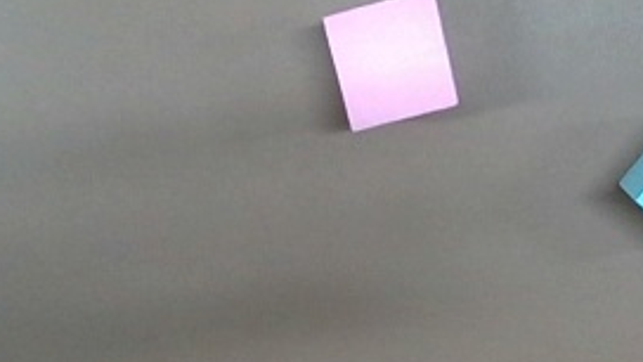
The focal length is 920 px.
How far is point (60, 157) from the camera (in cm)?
56.4
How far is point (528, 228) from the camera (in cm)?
56.5
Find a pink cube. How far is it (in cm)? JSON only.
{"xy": [388, 46], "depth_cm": 48.0}
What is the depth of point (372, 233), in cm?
57.0
